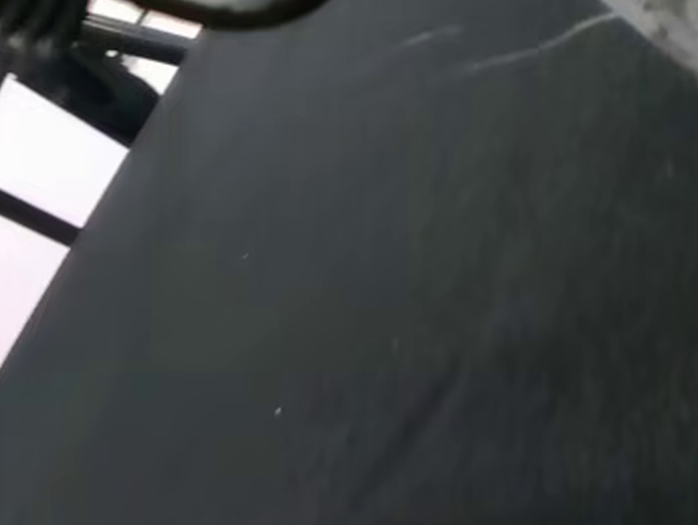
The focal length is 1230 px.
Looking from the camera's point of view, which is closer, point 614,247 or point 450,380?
point 614,247

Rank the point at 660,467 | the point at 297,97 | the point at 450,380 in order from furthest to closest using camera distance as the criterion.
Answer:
the point at 297,97 > the point at 450,380 > the point at 660,467

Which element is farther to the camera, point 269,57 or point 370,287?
point 269,57

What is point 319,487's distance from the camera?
0.207 m

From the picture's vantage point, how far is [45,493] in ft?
1.258

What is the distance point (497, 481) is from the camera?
15.9 centimetres

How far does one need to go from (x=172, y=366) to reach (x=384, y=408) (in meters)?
0.146

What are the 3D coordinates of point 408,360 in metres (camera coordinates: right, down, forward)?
(0.010, 0.016, 0.204)

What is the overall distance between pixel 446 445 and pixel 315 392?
6.0 cm

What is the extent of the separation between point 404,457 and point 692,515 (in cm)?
6.8

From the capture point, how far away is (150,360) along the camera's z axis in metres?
0.363

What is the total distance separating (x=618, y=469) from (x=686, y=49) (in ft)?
0.159

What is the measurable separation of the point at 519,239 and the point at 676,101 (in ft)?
0.112

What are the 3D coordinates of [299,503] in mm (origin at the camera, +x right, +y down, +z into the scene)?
(-8, 41, 211)

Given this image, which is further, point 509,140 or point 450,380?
point 509,140

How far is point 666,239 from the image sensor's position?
155 millimetres

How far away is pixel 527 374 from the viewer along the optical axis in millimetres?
168

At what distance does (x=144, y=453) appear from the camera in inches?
12.34

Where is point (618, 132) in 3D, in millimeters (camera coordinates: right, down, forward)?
(41, -20, 183)

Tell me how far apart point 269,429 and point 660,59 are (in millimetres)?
107

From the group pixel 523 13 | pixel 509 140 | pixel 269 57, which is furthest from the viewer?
pixel 269 57

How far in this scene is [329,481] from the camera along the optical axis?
0.205 meters

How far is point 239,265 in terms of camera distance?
0.337 metres
